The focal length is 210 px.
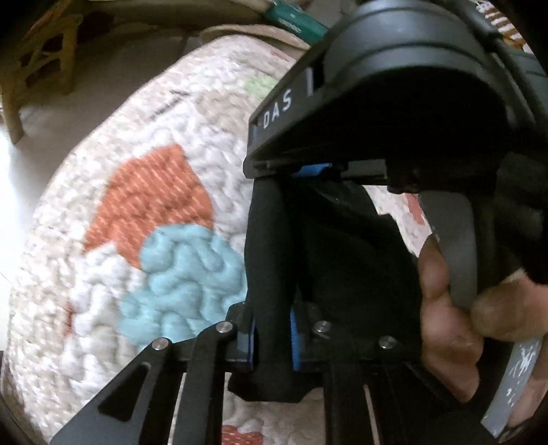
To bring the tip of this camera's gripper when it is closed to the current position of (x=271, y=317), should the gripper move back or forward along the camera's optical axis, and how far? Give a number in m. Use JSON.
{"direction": "back", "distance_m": 0.045}

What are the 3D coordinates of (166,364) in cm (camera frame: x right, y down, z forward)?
(-3.8, 4.8, 5.7)

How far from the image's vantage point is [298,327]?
0.08 metres

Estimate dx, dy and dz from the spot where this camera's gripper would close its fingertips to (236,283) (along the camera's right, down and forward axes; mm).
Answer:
(-24, 0, 4)

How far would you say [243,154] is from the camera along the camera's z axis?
0.17 meters

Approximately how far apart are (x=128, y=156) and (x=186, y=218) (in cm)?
7.3

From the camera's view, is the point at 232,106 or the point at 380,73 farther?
the point at 232,106

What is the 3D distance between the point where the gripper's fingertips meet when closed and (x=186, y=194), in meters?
0.09

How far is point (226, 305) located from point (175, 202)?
7.6 centimetres

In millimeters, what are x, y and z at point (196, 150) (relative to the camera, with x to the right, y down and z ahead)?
(-62, -64, 152)

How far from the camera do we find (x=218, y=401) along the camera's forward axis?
0.05 meters

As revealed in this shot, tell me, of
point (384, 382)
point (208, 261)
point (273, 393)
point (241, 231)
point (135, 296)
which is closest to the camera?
point (384, 382)

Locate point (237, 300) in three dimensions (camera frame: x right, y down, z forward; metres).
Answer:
(-0.023, 0.045, 0.131)

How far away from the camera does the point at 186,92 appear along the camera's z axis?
17.3 centimetres

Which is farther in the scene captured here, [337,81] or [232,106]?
[232,106]

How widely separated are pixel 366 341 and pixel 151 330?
108mm

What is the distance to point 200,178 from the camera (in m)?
0.15

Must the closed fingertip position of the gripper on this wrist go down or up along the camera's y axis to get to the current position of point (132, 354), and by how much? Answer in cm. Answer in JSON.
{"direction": "down", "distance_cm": 3.4}

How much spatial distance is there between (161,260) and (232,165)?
9.4 cm

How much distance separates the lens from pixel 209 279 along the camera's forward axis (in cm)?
12.6

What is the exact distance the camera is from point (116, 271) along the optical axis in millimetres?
96

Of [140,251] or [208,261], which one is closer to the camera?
[140,251]

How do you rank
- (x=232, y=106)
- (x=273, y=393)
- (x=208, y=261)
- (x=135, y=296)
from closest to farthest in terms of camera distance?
(x=273, y=393) < (x=135, y=296) < (x=208, y=261) < (x=232, y=106)

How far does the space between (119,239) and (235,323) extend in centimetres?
8.8

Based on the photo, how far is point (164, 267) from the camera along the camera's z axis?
0.11 metres

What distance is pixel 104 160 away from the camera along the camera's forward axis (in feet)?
0.39

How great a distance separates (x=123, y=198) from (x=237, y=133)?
115 mm
